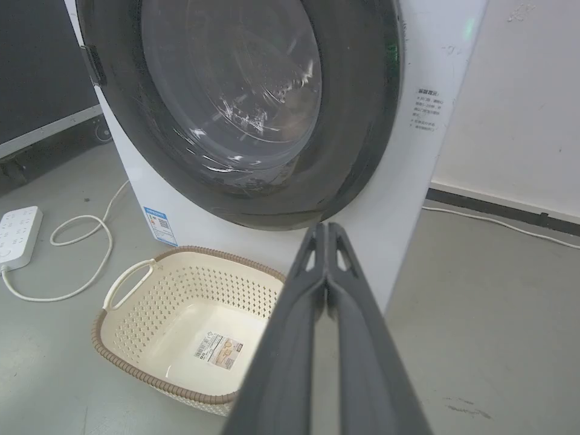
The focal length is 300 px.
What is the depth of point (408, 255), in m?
0.814
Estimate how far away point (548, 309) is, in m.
0.689
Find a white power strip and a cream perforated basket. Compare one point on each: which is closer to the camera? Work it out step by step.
White power strip: at (9, 252), depth ≈ 72.4 cm
Cream perforated basket: at (176, 334), depth ≈ 60.4 cm
Depths: 60.4 < 72.4
Answer: cream perforated basket
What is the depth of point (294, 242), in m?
0.566
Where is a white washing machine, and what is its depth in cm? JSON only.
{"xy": [278, 98], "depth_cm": 42.9}
